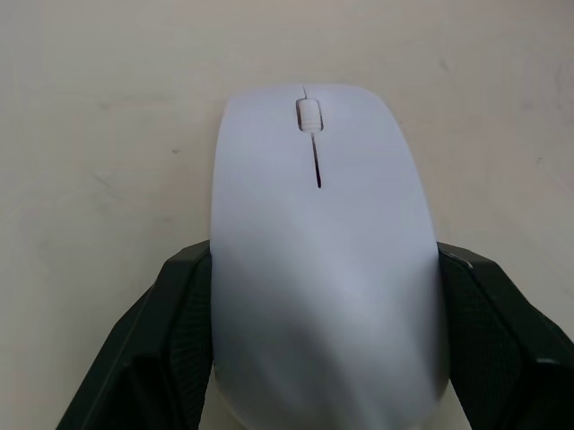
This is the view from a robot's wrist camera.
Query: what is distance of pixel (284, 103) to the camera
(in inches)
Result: Roughly 4.5 inches
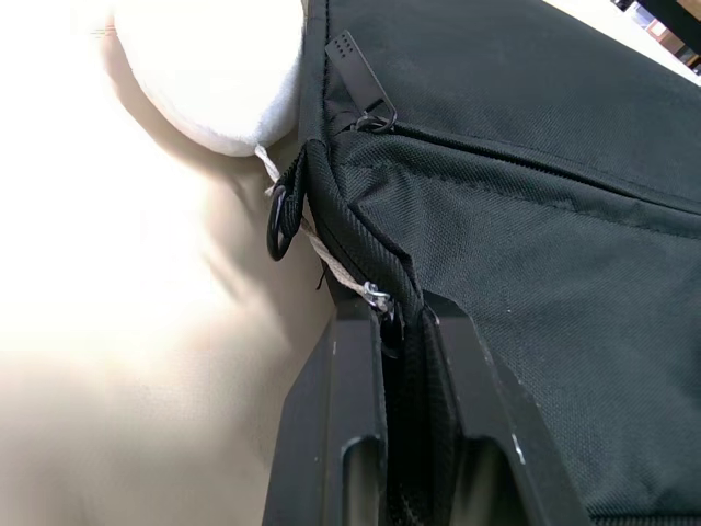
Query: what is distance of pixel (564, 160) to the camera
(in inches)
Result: Roughly 5.7 inches
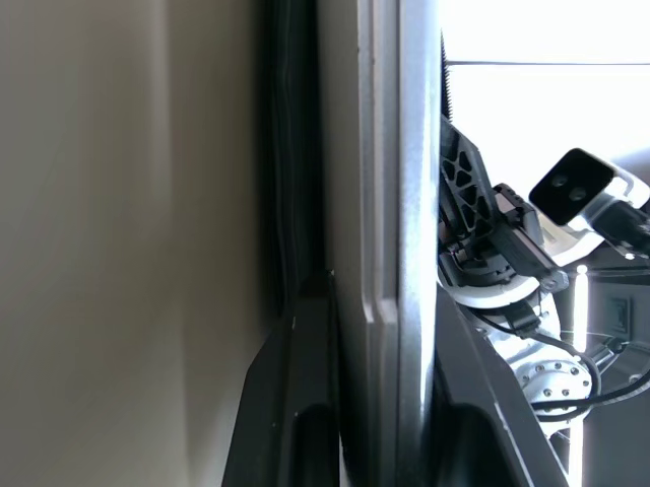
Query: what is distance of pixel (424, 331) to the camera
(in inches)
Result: Roughly 2.3 inches
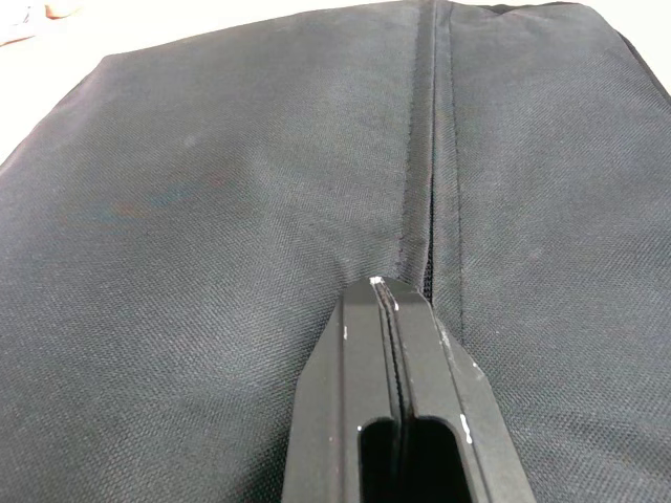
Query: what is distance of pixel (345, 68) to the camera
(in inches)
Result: Roughly 6.2 inches
